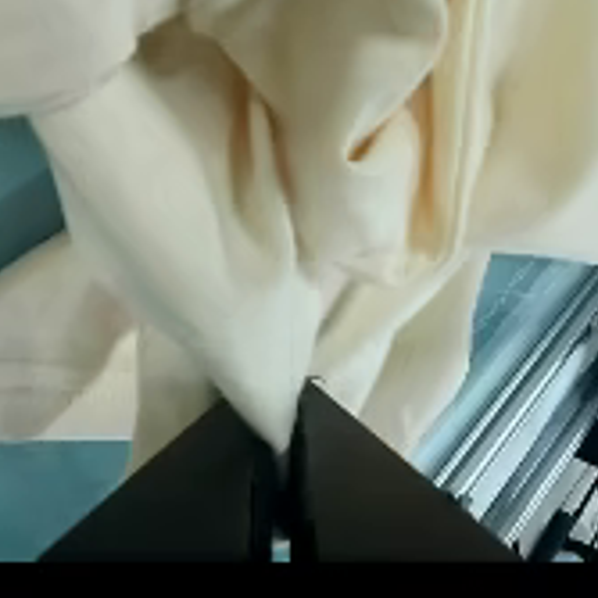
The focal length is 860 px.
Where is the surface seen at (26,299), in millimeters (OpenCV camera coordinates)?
(-52, 0, 164)

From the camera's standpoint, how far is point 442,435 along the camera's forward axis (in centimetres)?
40.0

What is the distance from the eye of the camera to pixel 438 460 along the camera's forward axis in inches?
16.19

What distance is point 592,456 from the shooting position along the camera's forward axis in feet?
1.840

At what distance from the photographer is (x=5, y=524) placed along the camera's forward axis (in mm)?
196

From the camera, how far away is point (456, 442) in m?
0.421

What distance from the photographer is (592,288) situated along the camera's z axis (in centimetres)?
46.9

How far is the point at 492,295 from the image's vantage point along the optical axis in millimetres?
374

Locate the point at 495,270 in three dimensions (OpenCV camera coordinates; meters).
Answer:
(0.084, -0.012, 0.366)

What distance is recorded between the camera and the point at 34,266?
0.163 metres

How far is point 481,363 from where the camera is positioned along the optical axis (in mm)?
398

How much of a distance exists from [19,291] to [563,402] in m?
0.409

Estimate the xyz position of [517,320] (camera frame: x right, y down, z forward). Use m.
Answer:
(0.104, 0.010, 0.412)
